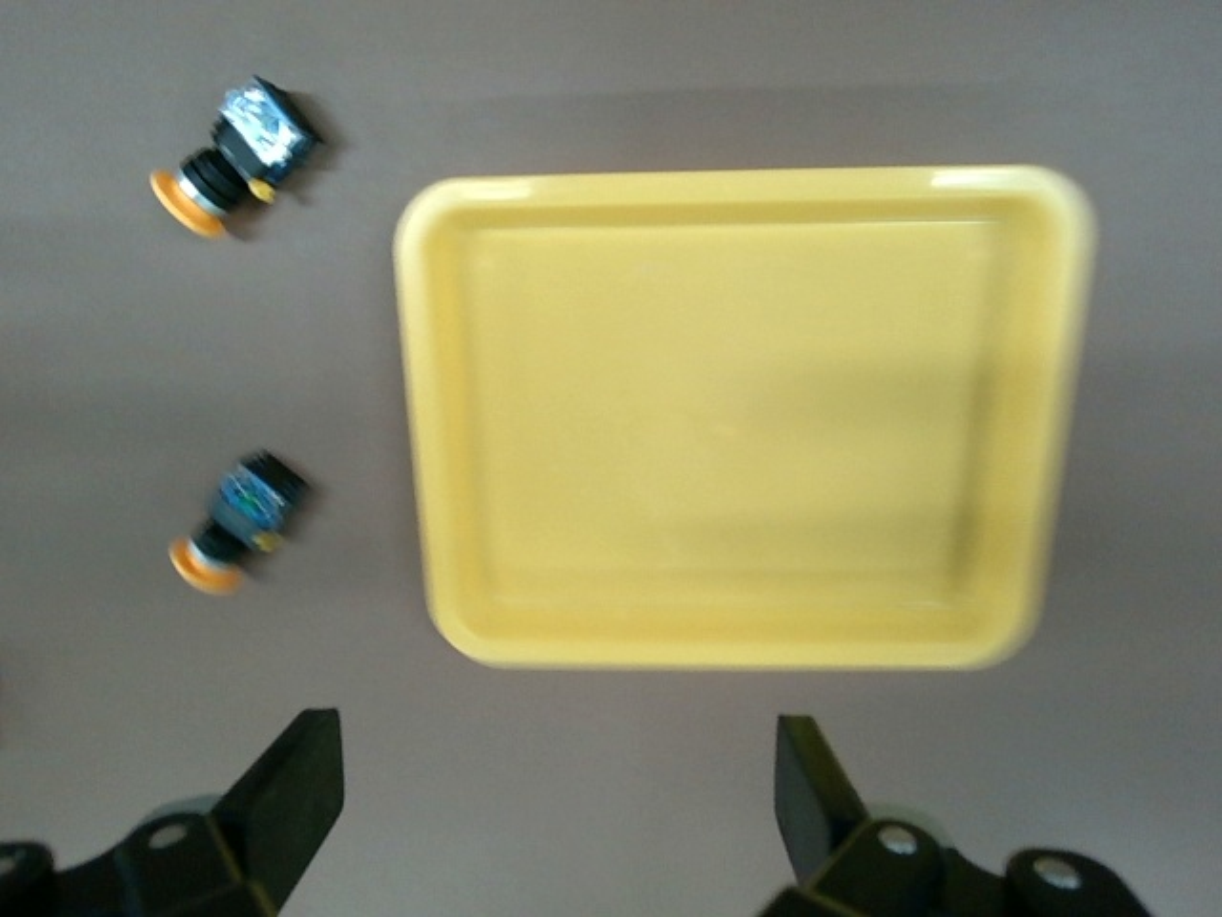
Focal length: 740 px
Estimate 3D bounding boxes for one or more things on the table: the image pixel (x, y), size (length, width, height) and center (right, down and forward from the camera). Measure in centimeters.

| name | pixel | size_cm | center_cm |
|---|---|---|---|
| yellow plastic tray | [776, 417] | [33.9, 26.3, 2.9] | [6.6, -1.2, 39.7] |

